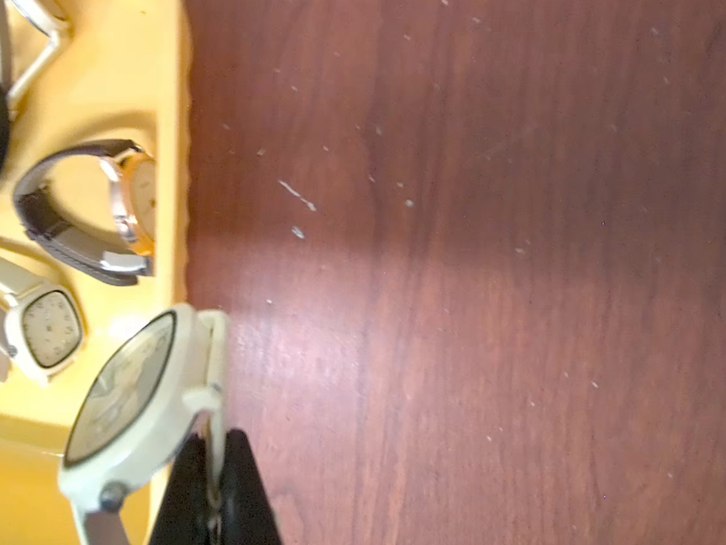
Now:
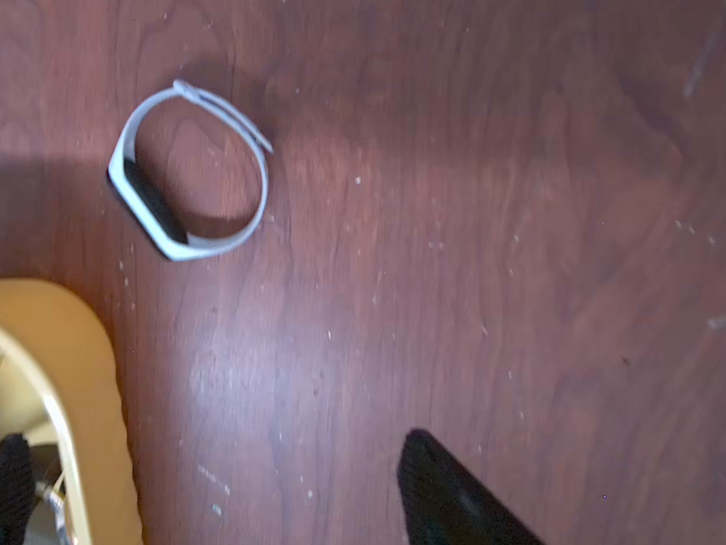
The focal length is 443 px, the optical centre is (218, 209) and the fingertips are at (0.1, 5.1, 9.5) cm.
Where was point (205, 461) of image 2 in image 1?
[288, 173]
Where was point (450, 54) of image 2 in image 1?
out of view
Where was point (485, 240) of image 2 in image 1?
out of view
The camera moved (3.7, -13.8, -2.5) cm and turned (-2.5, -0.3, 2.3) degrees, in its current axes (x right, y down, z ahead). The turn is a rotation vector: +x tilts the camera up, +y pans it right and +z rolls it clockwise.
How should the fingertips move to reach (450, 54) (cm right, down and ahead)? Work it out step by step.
Match in image 1: out of view, so can't triangulate
Depth ≈ 16.9 cm
Right of the camera ≈ 8.9 cm
Down from the camera ≈ -5.5 cm
Offset = (right, down, depth) - fingertips = (8.9, -5.5, 16.9) - (0.1, 5.1, 9.5) = (8.8, -10.6, 7.4) cm
Between the fingers? no
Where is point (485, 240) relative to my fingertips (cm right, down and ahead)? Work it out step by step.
Match in image 1: out of view, so can't triangulate
Depth ≈ 17.7 cm
Right of the camera = (x - centre x) * depth / focal length = (485 - 218) * 17.7 / 443 = 10.7 cm
Down from the camera = (y - centre y) * depth / focal length = (240 - 209) * 17.7 / 443 = 1.2 cm
Offset = (right, down, depth) - fingertips = (10.7, 1.2, 17.7) - (0.1, 5.1, 9.5) = (10.6, -3.9, 8.2) cm
Between the fingers? no
